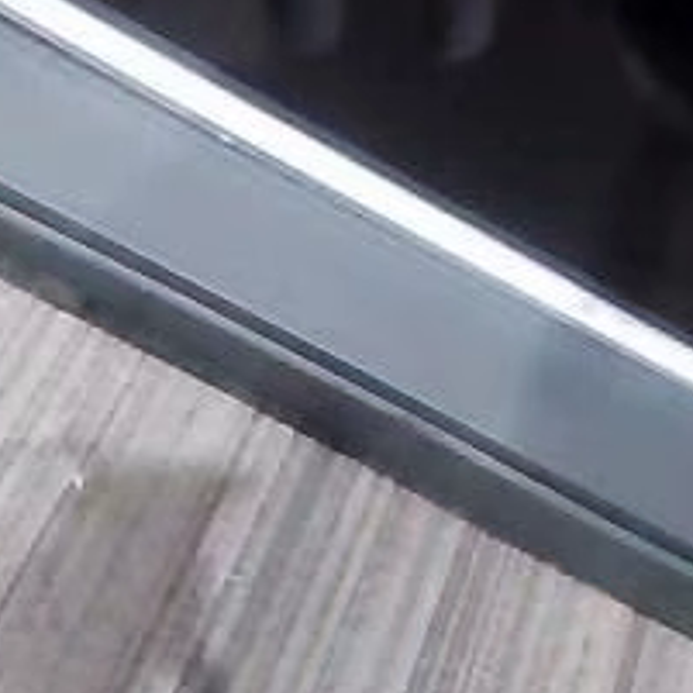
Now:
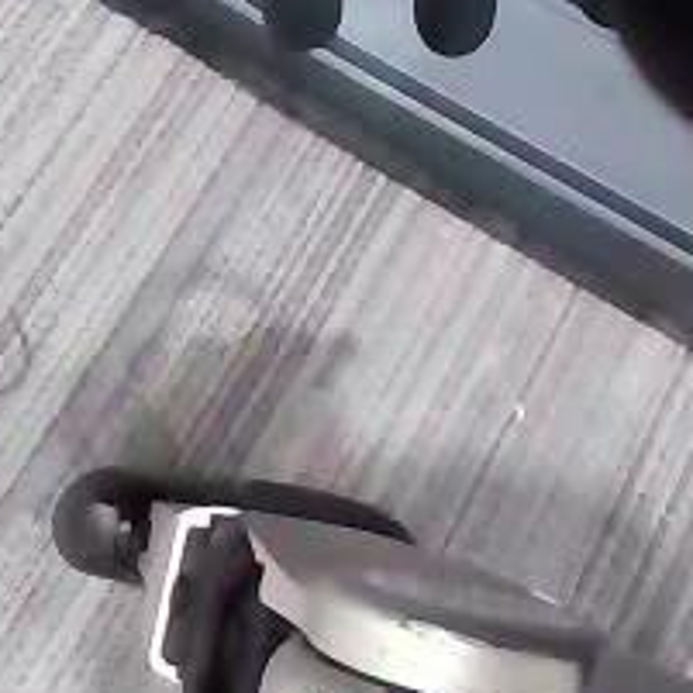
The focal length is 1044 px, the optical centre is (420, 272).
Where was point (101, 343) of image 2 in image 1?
out of view
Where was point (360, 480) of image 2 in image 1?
out of view
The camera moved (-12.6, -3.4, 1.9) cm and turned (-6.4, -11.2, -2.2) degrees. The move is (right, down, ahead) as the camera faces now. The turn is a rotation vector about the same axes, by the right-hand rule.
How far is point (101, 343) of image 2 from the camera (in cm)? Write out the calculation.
Same point in image 1: out of view, so can't triangulate
Depth by eye ~ 54.6 cm
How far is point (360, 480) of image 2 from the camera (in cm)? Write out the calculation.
Same point in image 1: out of view, so can't triangulate
Depth by eye ~ 54.6 cm
